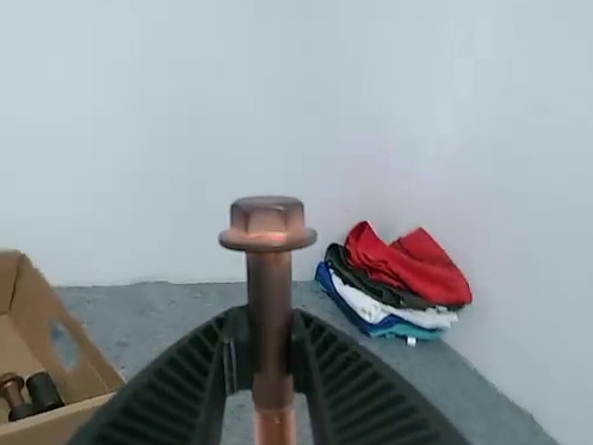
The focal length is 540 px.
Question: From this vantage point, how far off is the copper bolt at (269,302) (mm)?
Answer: About 123 mm

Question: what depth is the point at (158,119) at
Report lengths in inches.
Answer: About 21.0 in

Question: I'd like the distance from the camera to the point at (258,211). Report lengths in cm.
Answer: About 11.4 cm

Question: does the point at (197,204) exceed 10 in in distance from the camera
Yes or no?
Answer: Yes

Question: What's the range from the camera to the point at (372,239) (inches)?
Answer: About 31.8 in

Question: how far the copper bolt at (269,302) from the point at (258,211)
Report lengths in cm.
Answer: About 2.3 cm

